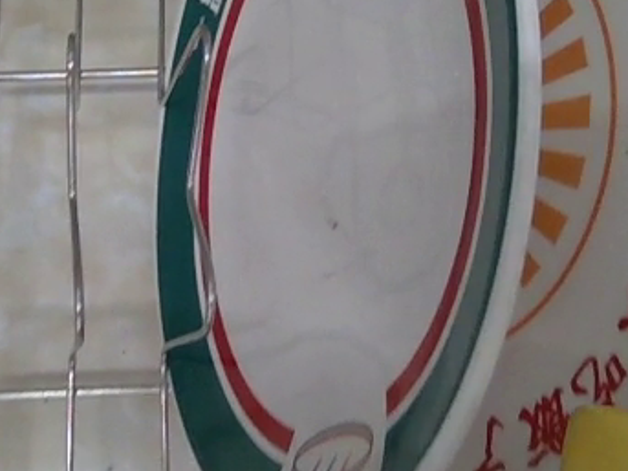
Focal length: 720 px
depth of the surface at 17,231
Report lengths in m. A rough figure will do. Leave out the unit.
0.26
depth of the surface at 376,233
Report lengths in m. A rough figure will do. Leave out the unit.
0.15
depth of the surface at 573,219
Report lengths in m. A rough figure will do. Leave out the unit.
0.15
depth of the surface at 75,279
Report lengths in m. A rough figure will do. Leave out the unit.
0.26
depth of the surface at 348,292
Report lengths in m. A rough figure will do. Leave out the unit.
0.16
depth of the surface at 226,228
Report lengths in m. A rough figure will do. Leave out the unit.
0.21
